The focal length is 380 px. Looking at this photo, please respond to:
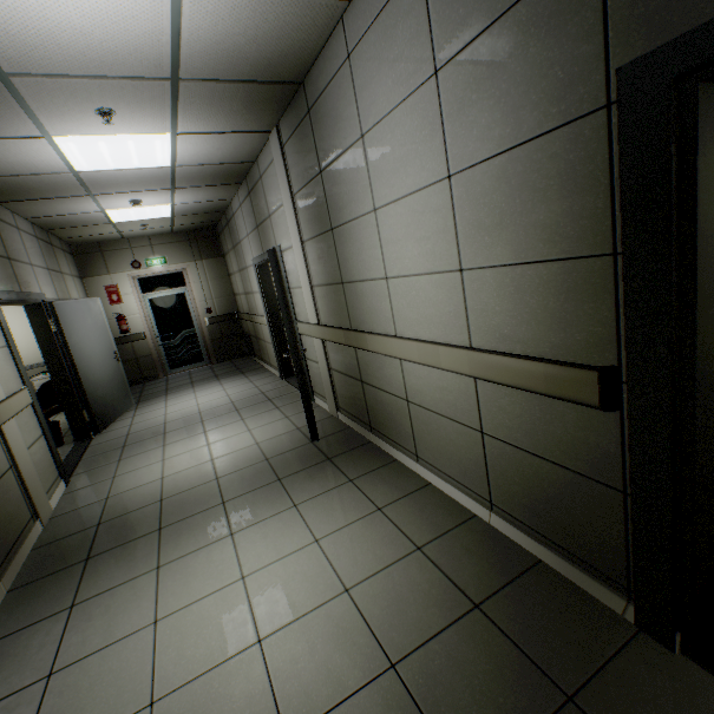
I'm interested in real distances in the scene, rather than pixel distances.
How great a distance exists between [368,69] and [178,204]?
16.9 ft

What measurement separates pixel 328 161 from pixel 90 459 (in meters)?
4.68

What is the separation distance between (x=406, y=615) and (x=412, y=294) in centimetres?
185

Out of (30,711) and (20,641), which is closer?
(30,711)

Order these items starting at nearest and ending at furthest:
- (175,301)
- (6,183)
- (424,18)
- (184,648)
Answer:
1. (424,18)
2. (184,648)
3. (6,183)
4. (175,301)

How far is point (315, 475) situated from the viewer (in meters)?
3.45

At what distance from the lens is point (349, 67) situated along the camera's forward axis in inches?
97.6

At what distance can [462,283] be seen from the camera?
6.85 ft

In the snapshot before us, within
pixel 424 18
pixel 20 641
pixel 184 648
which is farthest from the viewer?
pixel 20 641

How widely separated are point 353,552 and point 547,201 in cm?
224

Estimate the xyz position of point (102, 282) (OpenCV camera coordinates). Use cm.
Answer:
(-570, -167, 851)

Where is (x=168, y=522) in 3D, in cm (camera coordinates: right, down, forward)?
(-156, 137, 318)

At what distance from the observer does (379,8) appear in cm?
208

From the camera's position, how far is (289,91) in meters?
3.21

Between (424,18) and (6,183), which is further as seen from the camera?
(6,183)

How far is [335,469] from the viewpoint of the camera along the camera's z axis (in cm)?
348

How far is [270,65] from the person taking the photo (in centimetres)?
277

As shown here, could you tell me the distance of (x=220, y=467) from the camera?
13.0 feet

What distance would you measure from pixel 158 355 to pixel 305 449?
689 centimetres

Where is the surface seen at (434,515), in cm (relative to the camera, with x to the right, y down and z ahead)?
(54, 109, 262)

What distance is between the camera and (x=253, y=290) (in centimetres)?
733

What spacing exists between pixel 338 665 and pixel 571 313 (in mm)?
1889

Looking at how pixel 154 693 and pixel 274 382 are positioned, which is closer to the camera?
pixel 154 693
